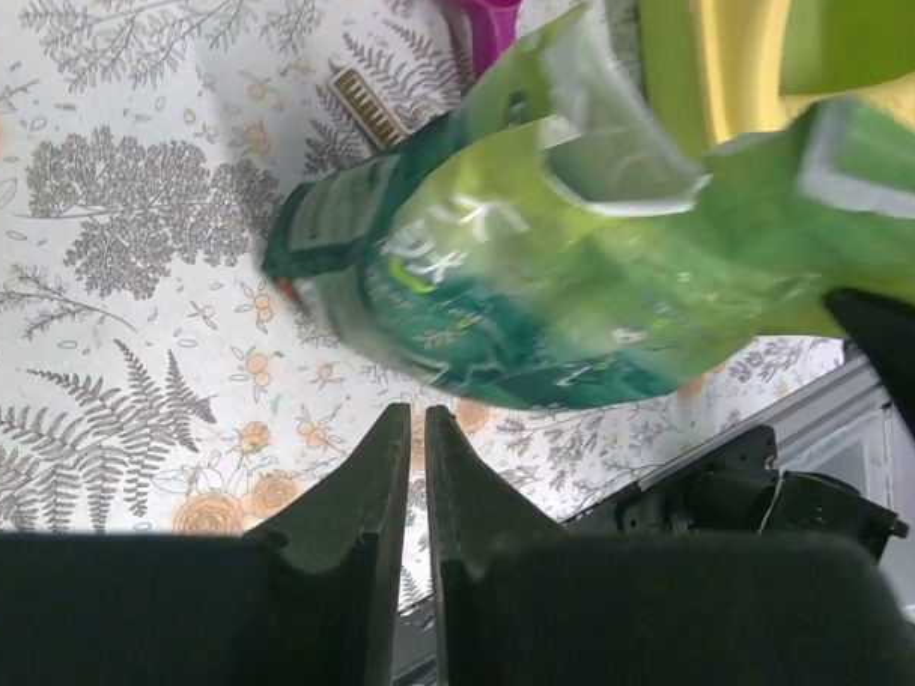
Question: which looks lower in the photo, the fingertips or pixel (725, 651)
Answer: pixel (725, 651)

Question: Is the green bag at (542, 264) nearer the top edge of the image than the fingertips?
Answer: yes

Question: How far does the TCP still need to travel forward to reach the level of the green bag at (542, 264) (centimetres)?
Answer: 9.2 cm

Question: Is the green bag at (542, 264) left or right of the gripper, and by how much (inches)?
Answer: 1.8 in right

